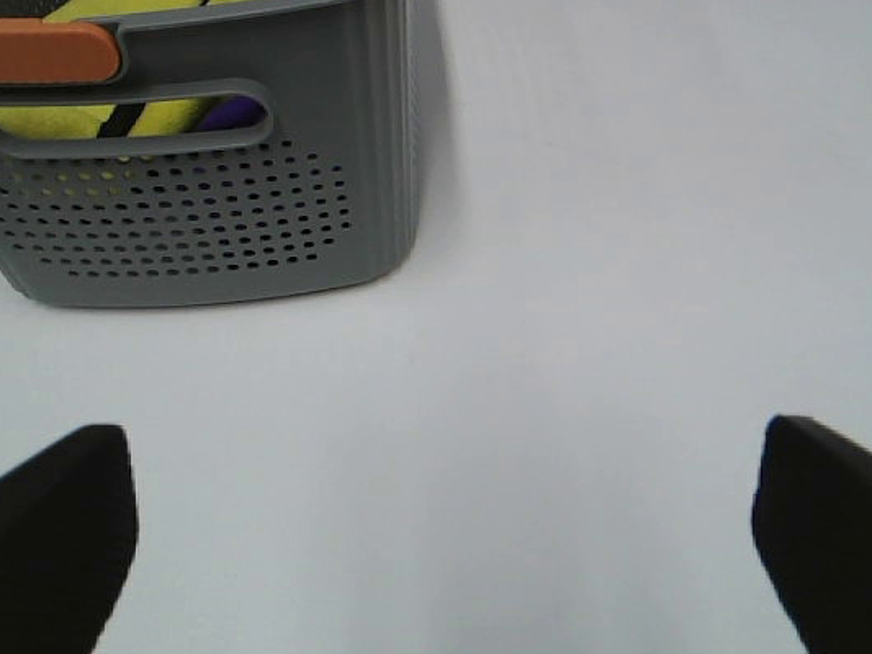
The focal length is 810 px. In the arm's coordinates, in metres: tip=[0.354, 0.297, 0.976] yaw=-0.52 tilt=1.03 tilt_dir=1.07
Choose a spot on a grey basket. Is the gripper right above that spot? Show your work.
Grey basket: at (220, 152)
Going straight down, the gripper lands: below the picture
Error right in the picture ≈ -0.095 m
Error up in the picture ≈ 0.198 m
Picture right, in the arm's axes = (cos(yaw), sin(yaw)) = (cos(-0.52), sin(-0.52)) = (0.868, -0.497)
Picture up, in the arm's axes = (-sin(yaw), cos(yaw)) = (0.497, 0.868)
Move = error right × picture right + error up × picture up = -0.095 × (0.868, -0.497) + 0.198 × (0.497, 0.868) = (0.016, 0.219) m
New position = tip + move = (0.354, 0.297) + (0.016, 0.219) = (0.370, 0.516) m
Distance to move = √(0.016² + 0.219²) = 0.220 m
Lined up (within 0.02 m)? 0.220 ≥ 0.02, so no
